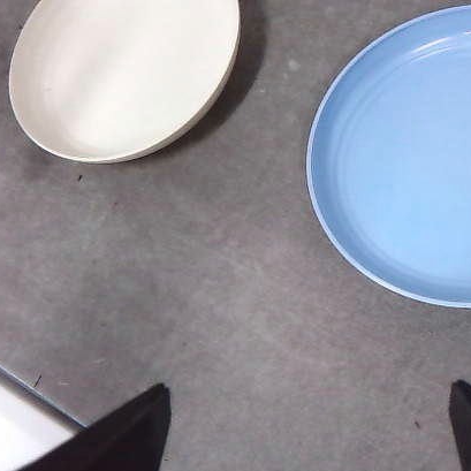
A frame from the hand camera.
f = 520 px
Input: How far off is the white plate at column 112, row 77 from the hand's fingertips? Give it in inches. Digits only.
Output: 15.8
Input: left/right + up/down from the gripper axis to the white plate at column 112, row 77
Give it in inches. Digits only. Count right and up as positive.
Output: [-6.4, 2.7]
